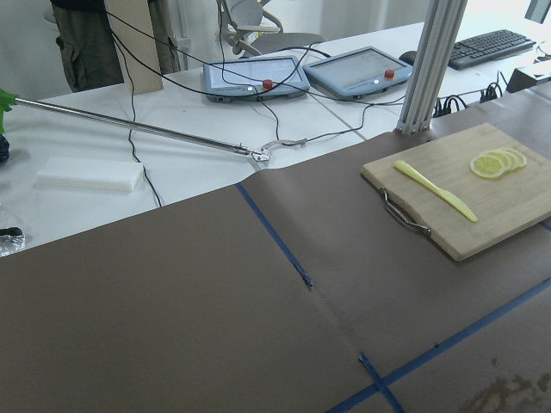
Prompt: closer to camera: the surface at 150,395 or the surface at 411,200?
Response: the surface at 150,395

Prompt: closer to camera: the surface at 202,75 or the surface at 27,237?
Response: the surface at 27,237

Prompt: closer to camera: the surface at 214,386 or the surface at 262,261?
Response: the surface at 214,386

Prompt: What is the depth value of the surface at 157,192? Don't use digits.
Response: eighty-four centimetres

Prompt: Please give distance of the surface at 27,237 from the surface at 411,200. Don't use digits.
Response: sixty-nine centimetres

